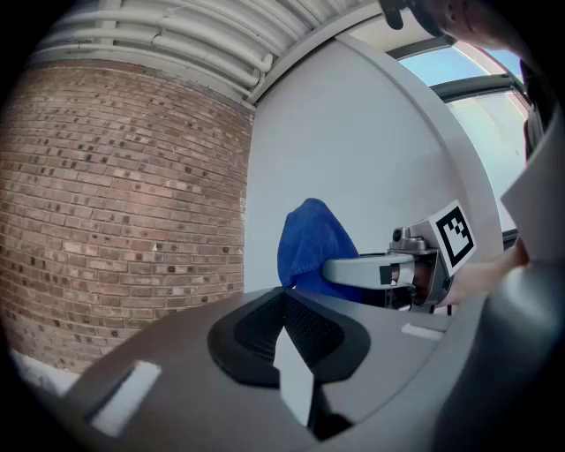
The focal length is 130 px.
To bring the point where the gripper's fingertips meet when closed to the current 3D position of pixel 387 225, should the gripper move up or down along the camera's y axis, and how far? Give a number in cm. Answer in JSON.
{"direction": "up", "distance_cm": 4.6}

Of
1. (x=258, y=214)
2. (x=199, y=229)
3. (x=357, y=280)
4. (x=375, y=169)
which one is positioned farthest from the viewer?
(x=258, y=214)

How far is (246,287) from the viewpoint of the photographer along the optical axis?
0.823 metres

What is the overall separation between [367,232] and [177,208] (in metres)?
0.951

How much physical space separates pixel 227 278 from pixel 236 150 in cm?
94.9

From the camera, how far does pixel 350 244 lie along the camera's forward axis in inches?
6.19

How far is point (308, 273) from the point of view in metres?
0.148

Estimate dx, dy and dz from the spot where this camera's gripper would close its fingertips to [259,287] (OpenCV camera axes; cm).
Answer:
(-14.0, 33.6, 65.2)

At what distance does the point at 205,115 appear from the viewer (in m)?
0.791

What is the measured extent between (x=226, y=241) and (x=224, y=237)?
2.5 cm

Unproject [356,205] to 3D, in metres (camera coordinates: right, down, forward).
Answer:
(0.327, -0.080, 0.531)

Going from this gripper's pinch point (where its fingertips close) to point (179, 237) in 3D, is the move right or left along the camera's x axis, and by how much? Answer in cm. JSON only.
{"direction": "left", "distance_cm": 55.9}

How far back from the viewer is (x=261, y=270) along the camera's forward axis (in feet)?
2.536

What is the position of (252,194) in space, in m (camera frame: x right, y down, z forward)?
(-0.199, -0.208, 0.931)

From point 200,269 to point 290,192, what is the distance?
681 millimetres

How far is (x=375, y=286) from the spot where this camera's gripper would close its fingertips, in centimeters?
9.1

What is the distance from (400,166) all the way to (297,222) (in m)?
0.586

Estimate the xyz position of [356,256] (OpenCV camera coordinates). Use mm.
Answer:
(94, 41, 150)

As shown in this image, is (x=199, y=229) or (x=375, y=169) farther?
(x=199, y=229)

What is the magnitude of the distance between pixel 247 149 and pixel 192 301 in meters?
1.177

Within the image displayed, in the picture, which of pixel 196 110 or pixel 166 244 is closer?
pixel 166 244

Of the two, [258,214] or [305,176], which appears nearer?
[305,176]

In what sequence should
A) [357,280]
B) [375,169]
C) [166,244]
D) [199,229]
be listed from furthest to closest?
[199,229], [166,244], [375,169], [357,280]

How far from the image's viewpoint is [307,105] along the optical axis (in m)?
0.778

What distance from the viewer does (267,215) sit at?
816 millimetres

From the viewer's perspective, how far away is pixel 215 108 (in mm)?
857

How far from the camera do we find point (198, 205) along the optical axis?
722 mm
